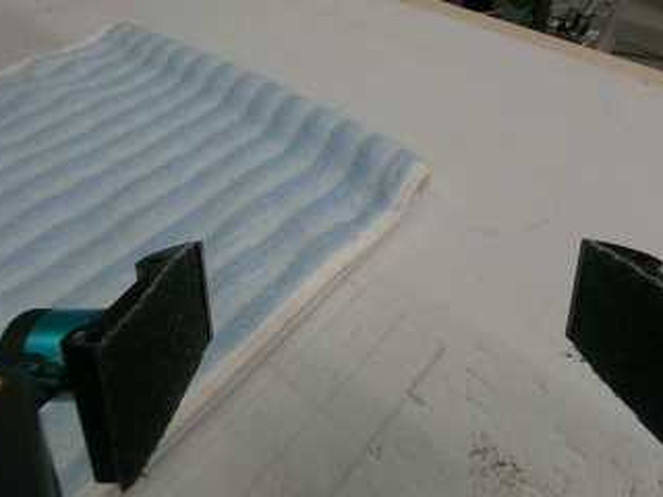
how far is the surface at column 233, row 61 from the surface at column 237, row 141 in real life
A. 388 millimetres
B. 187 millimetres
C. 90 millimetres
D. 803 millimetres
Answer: C
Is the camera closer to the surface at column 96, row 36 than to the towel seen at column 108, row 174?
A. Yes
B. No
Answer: B
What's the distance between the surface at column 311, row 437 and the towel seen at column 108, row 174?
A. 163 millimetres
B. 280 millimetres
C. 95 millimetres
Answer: A
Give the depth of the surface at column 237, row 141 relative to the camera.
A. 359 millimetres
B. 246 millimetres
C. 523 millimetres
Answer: B
